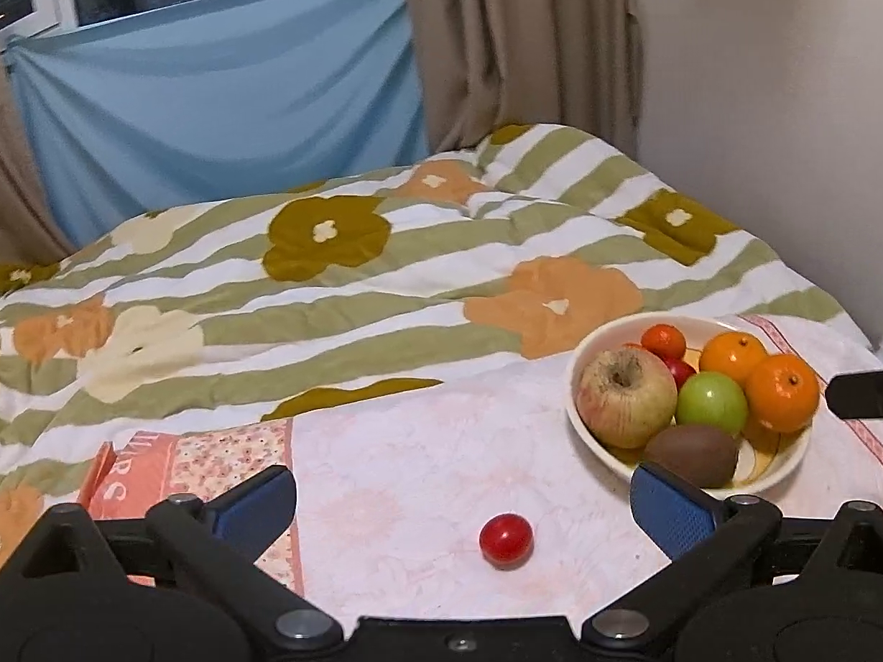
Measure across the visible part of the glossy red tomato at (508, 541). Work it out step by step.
Real span: about 3.5 cm
Edge pixels: (478, 541), (534, 541)
Span in pixels = 534 - 478 = 56 px
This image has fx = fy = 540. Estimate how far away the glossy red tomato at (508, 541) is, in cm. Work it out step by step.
Distance from the camera = focal length * real span / span in pixels = 540 * 3.5 / 56 = 33.8 cm
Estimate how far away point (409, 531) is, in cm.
35.3
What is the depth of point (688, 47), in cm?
114.2
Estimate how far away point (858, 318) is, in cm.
91.9
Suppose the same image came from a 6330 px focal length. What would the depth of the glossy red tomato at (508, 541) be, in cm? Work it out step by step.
Distance from the camera = focal length * real span / span in pixels = 6330 * 3.5 / 56 = 395.6 cm
